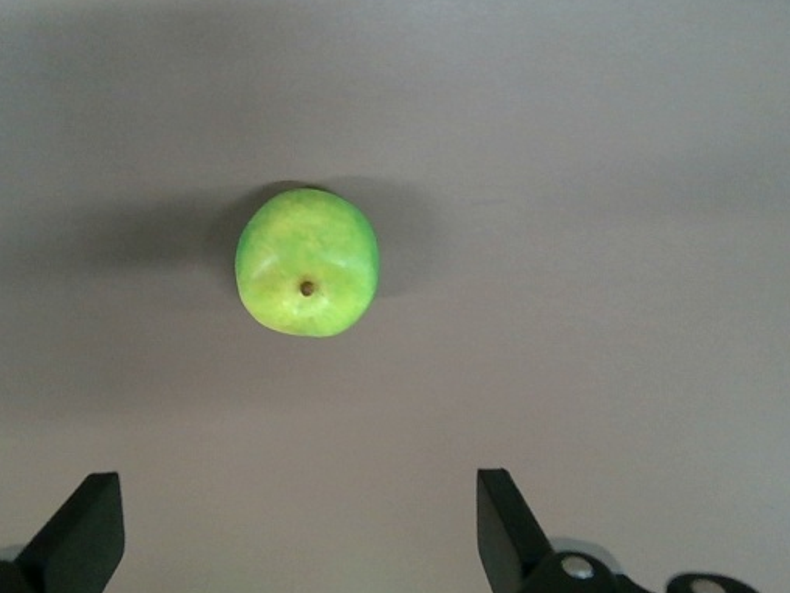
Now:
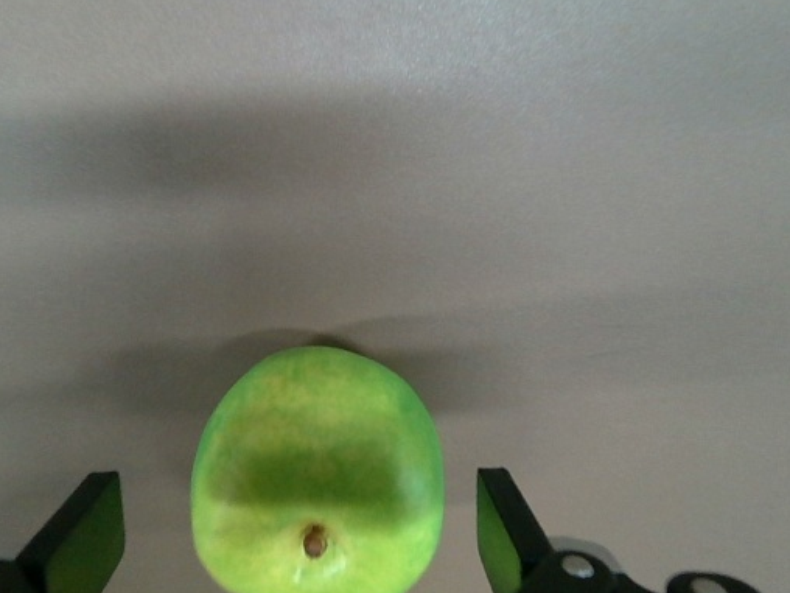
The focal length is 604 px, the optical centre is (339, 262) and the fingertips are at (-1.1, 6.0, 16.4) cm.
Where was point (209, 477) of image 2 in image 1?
[249, 253]
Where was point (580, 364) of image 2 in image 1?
[469, 206]
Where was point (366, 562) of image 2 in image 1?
[334, 298]
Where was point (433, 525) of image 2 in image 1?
[371, 280]
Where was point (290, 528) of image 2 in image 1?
[294, 278]
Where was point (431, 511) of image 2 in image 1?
[371, 274]
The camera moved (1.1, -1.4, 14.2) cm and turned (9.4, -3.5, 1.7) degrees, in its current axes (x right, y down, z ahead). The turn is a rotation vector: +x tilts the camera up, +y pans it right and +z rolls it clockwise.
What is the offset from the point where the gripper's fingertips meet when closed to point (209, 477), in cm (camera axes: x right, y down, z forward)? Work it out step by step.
Same point in image 1: (249, 253)
Lens distortion: small
Without the rotation = (249, 253) rotated by (-9.4, 3.5, -1.7) degrees = (287, 355)
Parallax in y = 355 - 477 = -122 px
Pixels from centre = 355 - 262 = 93 px
Depth = (focal length * move down - pixels from centre * move ahead) / parallax = (604 * (-1.4) - 93 * 14.2) / (-122) = (-845.6 - 1320.6) / (-122) = -2166.2 / (-122) = 17.8 cm
Right of the camera = (x - centre x) * depth / focal length = (209 - 339) * 17.8 / 604 = -3.8 cm
Down from the camera = (y - centre y) * depth / focal length = (477 - 262) * 17.8 / 604 = 6.3 cm
From the fingertips = (right, down, depth) - fingertips = (-3.8, 6.3, 17.8) - (-1.1, 6.0, 16.4) = (-2.7, 0.3, 1.4) cm
Between the fingers? maybe
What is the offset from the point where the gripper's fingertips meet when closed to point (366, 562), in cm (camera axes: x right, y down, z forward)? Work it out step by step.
Same point in image 1: (334, 298)
Lens distortion: small
Without the rotation = (334, 298) rotated by (-9.4, 3.5, -1.7) degrees = (374, 399)
Parallax in y = 399 - 562 = -163 px
Pixels from centre = 399 - 262 = 137 px
Depth = (focal length * move down - pixels from centre * move ahead) / parallax = (604 * (-1.4) - 137 * 14.2) / (-163) = (-845.6 - 1945.4) / (-163) = -2791 / (-163) = 17.1 cm
Right of the camera = (x - centre x) * depth / focal length = (366 - 339) * 17.1 / 604 = 0.8 cm
Down from the camera = (y - centre y) * depth / focal length = (562 - 262) * 17.1 / 604 = 8.5 cm
From the fingertips = (right, down, depth) - fingertips = (0.8, 8.5, 17.1) - (-1.1, 6.0, 16.4) = (1.9, 2.5, 0.7) cm
Between the fingers? no
